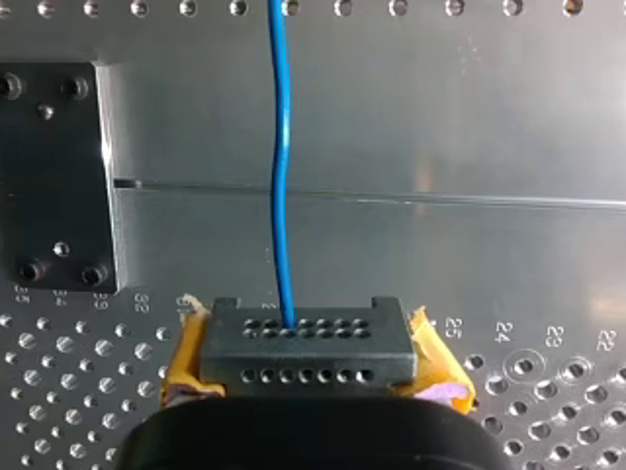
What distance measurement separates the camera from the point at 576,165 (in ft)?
0.738

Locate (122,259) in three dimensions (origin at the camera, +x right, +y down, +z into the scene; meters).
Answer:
(-0.086, 0.011, 0.262)

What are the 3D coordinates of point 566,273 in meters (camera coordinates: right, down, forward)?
(0.100, 0.015, 0.237)

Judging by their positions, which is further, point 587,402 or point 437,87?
point 587,402

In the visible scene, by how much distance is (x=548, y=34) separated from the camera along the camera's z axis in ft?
0.702

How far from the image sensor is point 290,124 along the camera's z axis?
0.774 feet

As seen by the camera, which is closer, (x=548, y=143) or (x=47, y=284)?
(x=548, y=143)

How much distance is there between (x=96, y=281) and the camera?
0.859 feet

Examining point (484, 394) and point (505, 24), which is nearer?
point (505, 24)

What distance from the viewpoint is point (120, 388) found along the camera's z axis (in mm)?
283

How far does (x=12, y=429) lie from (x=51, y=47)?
0.193 metres

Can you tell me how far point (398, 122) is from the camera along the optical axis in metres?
0.230

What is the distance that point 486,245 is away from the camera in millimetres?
238

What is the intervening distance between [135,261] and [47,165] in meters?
0.055

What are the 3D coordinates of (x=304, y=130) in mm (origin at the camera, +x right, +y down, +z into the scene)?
(-4, -42, 236)

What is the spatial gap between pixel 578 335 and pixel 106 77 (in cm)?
21.9

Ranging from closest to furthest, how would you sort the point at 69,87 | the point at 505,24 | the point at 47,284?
1. the point at 505,24
2. the point at 69,87
3. the point at 47,284

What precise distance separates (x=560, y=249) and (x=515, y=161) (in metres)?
0.040

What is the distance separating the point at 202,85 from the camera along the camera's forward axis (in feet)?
0.777

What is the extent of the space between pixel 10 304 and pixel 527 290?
0.235 m

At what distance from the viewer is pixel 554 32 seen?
0.214m

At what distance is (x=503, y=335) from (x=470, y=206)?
0.057 metres

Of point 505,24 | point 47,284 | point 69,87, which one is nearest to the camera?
point 505,24
